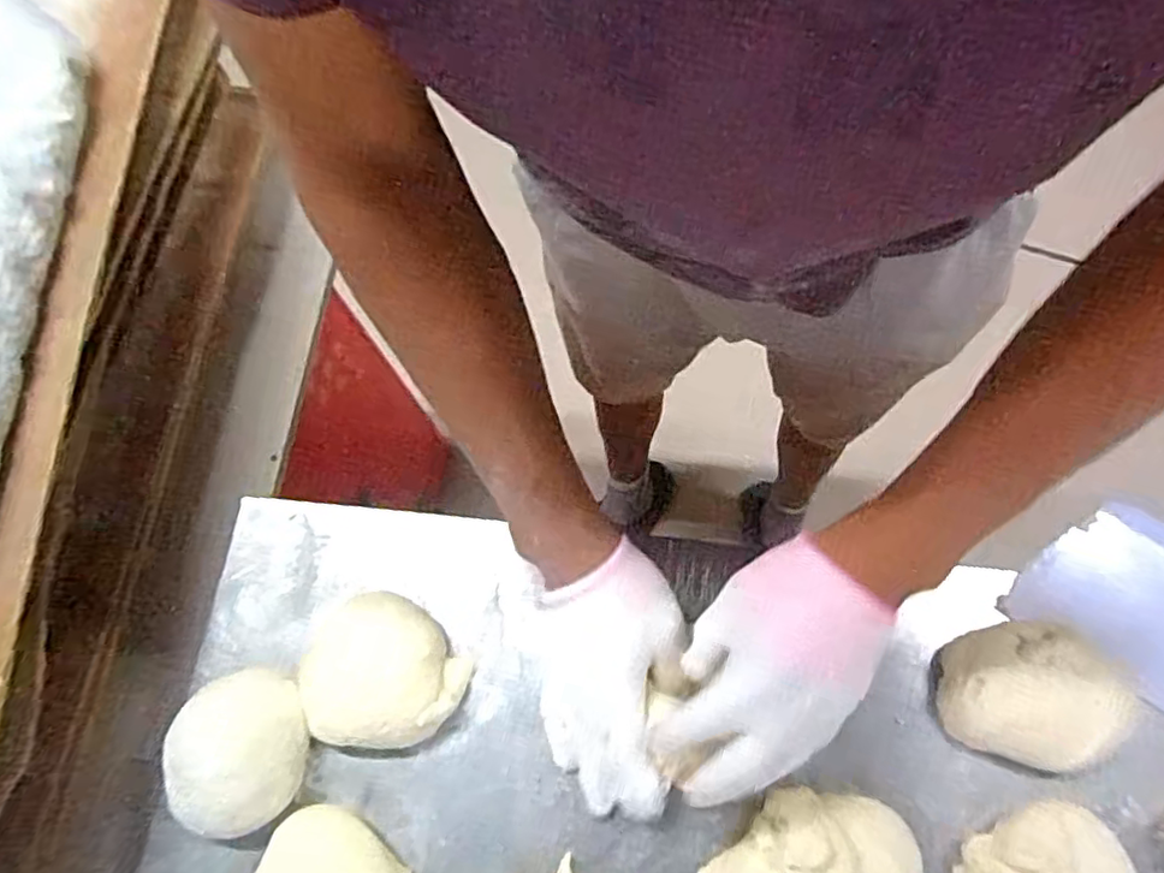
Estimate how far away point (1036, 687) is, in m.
0.464
